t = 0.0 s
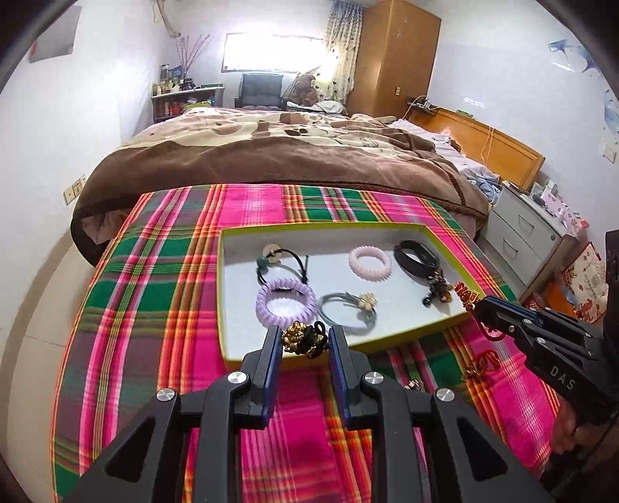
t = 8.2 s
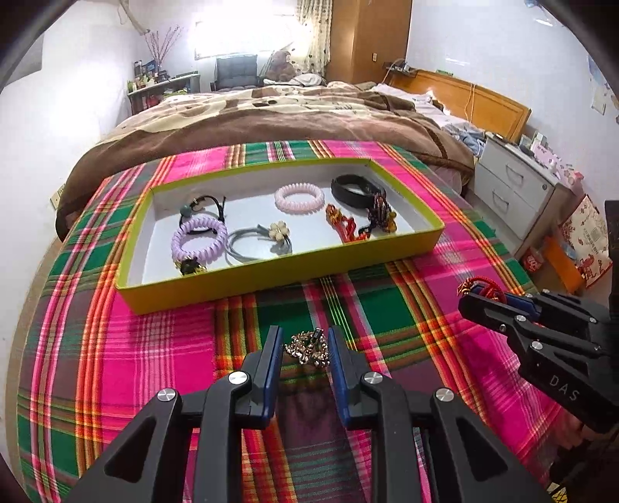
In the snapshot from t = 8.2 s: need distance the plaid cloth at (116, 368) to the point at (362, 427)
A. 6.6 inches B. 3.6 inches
A
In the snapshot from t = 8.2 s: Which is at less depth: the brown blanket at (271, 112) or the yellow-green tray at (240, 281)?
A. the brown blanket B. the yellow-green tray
B
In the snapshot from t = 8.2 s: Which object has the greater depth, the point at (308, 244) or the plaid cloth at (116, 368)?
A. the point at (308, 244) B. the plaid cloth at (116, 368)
A
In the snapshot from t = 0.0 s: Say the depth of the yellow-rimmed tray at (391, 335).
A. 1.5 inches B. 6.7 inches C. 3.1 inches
B
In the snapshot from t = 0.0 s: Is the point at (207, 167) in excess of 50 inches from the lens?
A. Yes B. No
B
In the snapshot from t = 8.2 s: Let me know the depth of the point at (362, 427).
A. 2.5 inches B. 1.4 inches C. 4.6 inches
A
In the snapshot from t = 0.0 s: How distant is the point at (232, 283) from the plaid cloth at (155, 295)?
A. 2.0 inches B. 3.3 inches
B
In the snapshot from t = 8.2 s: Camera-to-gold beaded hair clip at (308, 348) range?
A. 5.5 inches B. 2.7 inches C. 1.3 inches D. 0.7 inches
A
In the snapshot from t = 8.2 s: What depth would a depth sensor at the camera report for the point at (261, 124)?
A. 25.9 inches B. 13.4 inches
A
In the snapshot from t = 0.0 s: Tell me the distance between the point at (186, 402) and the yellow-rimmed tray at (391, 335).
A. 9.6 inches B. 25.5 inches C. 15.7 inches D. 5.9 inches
D
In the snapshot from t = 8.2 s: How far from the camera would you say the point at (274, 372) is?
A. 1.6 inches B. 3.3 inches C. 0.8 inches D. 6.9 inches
B
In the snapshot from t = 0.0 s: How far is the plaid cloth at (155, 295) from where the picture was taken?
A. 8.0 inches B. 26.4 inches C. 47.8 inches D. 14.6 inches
A
